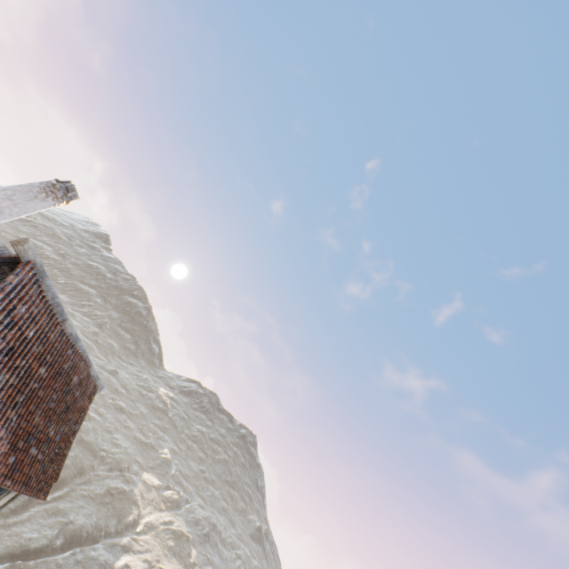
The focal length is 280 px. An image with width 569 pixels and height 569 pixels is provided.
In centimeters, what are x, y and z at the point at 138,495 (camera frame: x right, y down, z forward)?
(-2043, 2950, 3975)

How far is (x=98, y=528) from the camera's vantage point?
99.1 feet

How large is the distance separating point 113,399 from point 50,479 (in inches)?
2231

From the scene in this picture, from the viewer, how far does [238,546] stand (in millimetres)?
56531

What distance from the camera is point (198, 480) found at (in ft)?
213

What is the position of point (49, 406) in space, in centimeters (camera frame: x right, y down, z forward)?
(-707, 368, 855)

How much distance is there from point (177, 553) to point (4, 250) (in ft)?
152

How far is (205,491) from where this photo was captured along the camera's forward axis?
2506 inches

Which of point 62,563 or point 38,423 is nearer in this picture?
point 38,423

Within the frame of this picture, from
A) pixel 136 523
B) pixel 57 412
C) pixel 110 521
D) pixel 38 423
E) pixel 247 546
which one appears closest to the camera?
pixel 38 423

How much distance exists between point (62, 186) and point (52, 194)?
445 millimetres

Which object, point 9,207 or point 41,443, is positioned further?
point 41,443

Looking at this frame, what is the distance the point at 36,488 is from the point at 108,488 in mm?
36309

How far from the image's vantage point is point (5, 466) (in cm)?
702

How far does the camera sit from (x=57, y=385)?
877 cm

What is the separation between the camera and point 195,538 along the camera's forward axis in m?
43.8

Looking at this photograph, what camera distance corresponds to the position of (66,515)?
1104 inches

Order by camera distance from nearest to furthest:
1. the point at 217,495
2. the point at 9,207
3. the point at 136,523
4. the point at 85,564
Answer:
the point at 9,207
the point at 85,564
the point at 136,523
the point at 217,495

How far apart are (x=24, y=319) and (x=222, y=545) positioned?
6412 cm

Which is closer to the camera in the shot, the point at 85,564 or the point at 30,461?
the point at 30,461

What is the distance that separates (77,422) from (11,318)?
247 inches

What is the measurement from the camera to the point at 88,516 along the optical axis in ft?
98.8

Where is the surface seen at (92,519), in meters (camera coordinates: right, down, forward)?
(-20.34, 24.96, 30.20)
